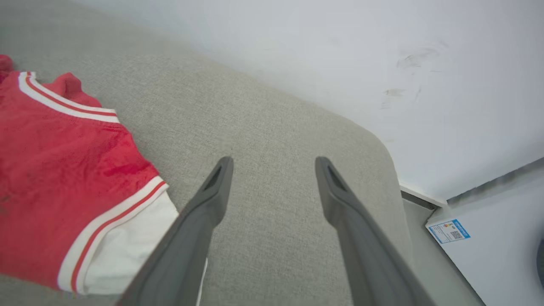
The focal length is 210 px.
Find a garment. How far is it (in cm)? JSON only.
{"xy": [89, 213], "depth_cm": 15.8}
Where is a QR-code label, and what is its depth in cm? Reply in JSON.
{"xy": [448, 232], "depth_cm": 74.8}
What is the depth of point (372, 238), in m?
0.07
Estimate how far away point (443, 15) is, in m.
0.41
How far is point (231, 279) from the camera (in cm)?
19.8
